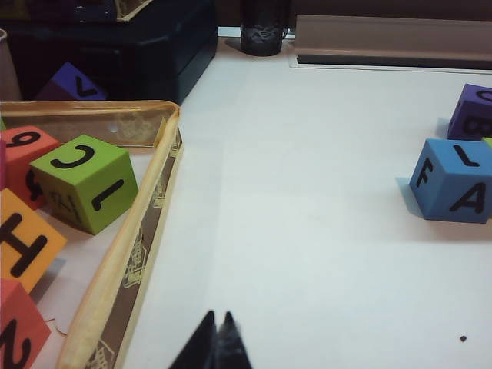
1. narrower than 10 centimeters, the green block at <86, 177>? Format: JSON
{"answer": true}
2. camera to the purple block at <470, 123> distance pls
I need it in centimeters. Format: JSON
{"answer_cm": 37.8}
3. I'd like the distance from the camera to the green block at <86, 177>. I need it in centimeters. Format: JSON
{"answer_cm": 24.9}
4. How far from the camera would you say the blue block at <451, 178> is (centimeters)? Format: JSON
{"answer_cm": 26.9}
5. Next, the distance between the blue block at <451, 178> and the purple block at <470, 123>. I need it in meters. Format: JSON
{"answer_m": 0.150}
